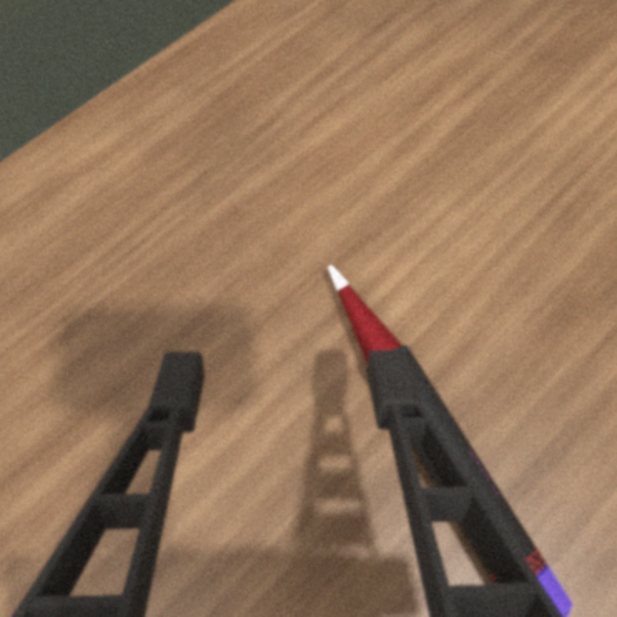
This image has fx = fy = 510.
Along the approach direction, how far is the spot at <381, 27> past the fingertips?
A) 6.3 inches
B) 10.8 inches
A
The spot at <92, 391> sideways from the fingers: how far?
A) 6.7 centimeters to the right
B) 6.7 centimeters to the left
B
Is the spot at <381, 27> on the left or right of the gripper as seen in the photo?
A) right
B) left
A
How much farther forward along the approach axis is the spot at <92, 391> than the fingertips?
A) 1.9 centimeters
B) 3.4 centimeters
B
